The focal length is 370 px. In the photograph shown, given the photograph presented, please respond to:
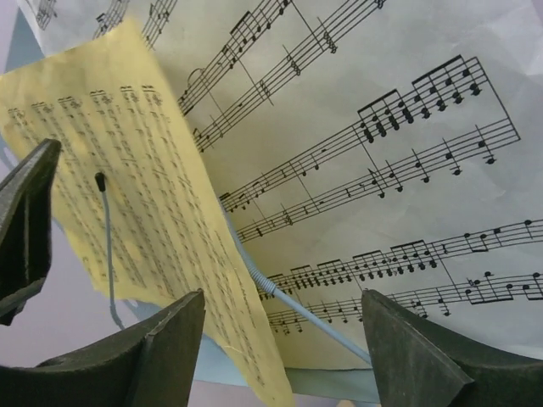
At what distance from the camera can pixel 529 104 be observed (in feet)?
0.321

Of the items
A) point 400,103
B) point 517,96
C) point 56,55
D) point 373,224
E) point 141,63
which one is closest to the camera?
point 517,96

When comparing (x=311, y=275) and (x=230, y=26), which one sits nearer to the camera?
(x=230, y=26)

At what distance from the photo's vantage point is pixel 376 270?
0.152 meters

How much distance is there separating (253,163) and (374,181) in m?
0.060

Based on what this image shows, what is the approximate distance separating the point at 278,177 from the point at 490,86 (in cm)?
9.0

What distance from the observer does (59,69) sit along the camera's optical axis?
21.8cm

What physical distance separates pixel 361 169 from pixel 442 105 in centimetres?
3.7

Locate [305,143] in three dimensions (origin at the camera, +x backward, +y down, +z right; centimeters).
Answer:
(-14.9, -2.4, 1.4)

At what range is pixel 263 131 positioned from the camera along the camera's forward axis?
16.0 cm

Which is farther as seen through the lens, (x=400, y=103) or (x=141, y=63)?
(x=141, y=63)

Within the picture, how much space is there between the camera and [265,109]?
0.503 feet

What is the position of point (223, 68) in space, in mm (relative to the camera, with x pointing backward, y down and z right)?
(-157, -57, -20)

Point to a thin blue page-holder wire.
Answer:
(310,317)

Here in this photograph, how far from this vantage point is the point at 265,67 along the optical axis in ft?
0.472

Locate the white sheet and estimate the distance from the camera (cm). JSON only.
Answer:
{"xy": [398, 135], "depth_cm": 12.4}

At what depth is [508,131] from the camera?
0.340ft

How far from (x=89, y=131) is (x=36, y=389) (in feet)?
0.690

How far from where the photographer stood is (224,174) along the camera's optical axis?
189 millimetres
